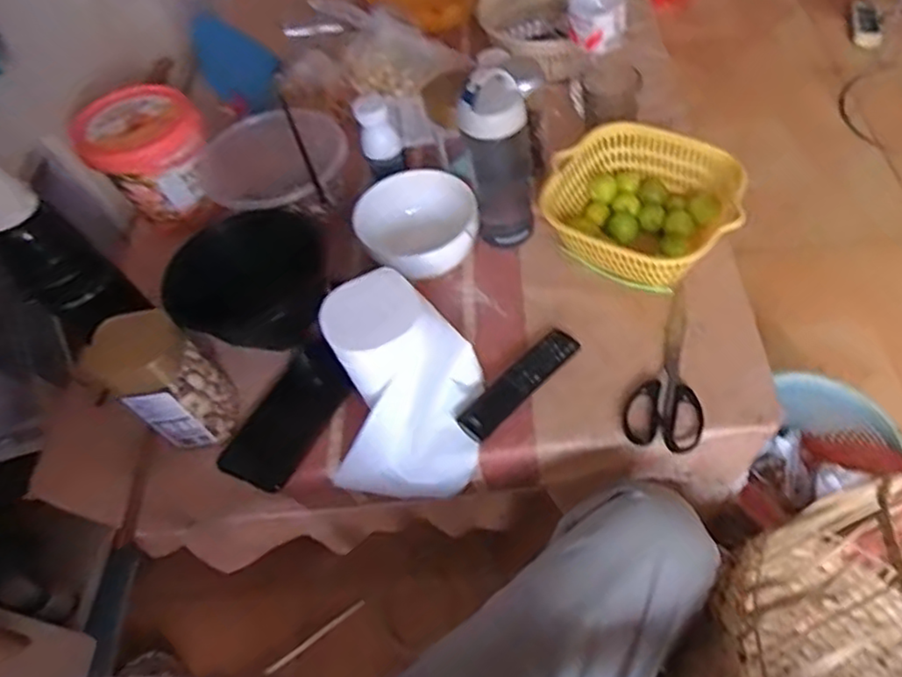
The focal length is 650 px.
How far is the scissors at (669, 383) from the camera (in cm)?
66.5
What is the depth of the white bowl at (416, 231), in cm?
75.0
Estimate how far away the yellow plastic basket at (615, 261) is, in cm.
74.1
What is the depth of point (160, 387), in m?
0.563
